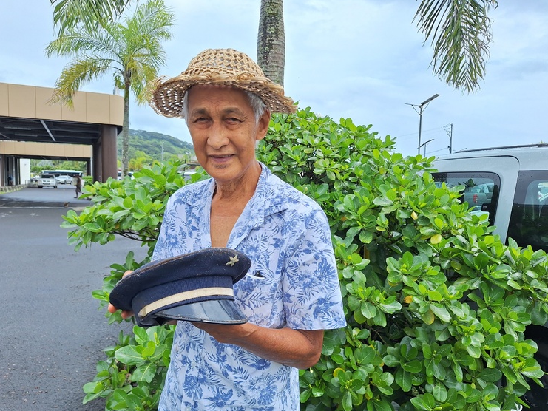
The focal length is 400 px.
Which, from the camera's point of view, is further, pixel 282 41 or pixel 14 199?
pixel 14 199

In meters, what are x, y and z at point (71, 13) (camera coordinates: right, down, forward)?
(-2.82, -2.67, 5.62)

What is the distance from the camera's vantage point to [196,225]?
123 centimetres

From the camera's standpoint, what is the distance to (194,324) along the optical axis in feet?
2.82

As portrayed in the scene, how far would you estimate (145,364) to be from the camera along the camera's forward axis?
1.94 metres

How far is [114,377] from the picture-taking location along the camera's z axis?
2.23 meters

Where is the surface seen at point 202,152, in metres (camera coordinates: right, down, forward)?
(-0.21, -0.15, 1.17)

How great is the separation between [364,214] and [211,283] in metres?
1.34

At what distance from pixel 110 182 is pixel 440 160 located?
118 inches

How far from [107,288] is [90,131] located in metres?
21.3

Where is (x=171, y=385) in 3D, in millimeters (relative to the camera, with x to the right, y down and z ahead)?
(-312, 547, 1230)

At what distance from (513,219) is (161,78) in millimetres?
2687

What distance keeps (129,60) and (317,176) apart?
16248mm

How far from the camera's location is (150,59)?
16.5 meters

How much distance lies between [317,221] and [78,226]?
5.78 feet

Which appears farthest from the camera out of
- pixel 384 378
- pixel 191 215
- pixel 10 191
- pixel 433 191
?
pixel 10 191

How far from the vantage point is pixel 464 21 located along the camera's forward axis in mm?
6475

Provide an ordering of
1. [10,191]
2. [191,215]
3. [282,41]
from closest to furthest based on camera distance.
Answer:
[191,215], [282,41], [10,191]

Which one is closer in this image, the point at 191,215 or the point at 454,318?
the point at 191,215

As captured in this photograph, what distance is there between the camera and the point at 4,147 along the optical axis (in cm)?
3634

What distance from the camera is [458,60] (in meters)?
6.91

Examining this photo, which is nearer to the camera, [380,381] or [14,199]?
[380,381]

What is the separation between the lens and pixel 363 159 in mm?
2490
